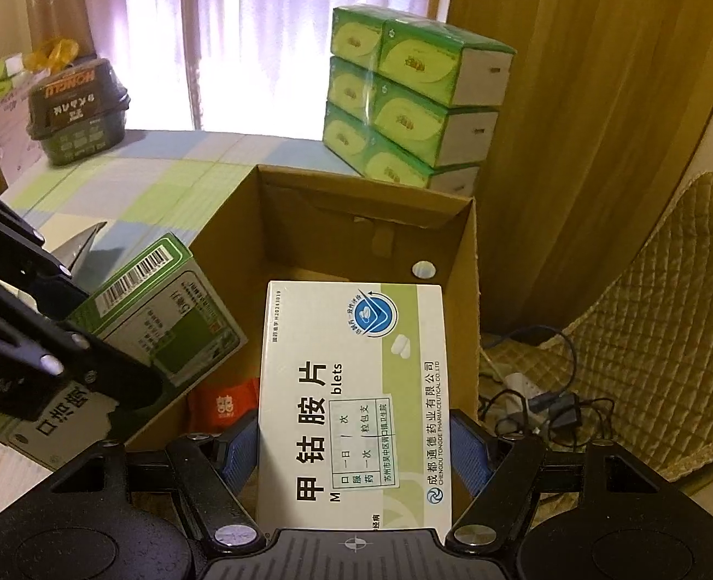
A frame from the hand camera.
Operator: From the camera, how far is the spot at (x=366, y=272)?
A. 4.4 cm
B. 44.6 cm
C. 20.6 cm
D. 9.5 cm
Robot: B.
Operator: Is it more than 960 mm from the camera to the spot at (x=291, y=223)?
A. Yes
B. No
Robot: B.
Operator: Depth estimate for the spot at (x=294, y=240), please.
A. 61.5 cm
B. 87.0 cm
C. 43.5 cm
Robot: C.
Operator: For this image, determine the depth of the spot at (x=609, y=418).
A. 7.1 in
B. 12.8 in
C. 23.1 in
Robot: C.
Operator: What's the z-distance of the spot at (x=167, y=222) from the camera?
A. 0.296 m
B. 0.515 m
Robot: B.
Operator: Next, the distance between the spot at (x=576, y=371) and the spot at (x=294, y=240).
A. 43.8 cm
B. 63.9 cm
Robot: B.
